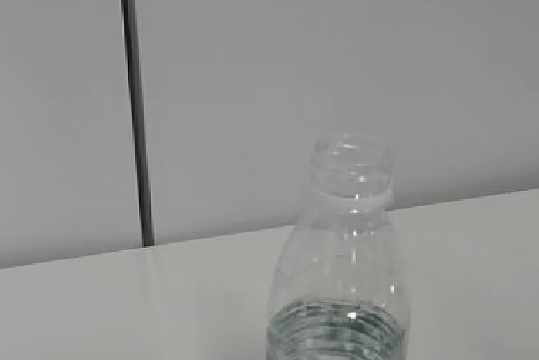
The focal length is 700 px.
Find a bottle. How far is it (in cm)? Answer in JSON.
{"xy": [334, 340], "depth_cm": 27.1}
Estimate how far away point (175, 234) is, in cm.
54.3
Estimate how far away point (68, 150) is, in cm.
48.3
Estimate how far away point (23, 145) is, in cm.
47.3
